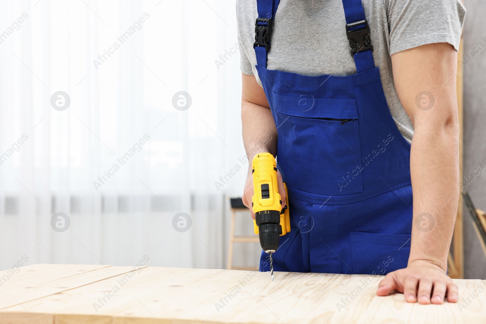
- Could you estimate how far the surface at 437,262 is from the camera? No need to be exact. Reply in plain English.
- Roughly 0.75 meters from the viewpoint.
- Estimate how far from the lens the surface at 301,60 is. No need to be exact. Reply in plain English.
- The surface at 301,60 sits about 0.92 meters away.
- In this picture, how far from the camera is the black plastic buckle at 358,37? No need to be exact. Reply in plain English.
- Roughly 0.85 meters.
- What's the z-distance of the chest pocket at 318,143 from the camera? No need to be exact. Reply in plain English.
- Its depth is about 0.91 meters.
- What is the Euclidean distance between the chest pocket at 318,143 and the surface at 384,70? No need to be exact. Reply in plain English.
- Just about 0.16 meters.
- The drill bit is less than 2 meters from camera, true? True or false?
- true
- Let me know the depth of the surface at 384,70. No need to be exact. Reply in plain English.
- Estimated at 0.86 meters.
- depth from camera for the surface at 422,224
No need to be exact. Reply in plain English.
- That's 0.76 meters.
